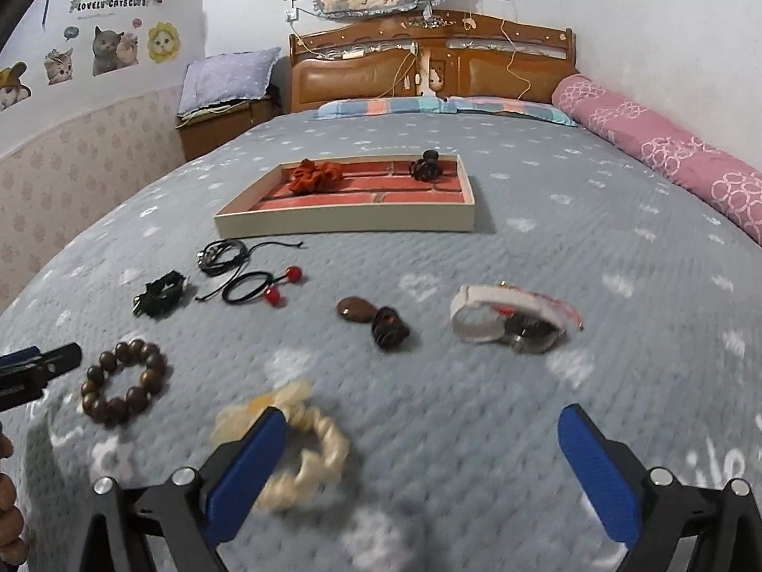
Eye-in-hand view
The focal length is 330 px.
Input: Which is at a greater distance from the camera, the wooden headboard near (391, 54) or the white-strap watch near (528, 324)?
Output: Looks like the wooden headboard.
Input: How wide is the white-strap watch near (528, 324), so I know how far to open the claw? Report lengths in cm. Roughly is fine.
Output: 4 cm, roughly.
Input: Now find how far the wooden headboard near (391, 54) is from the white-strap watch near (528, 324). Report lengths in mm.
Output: About 2000 mm apart.
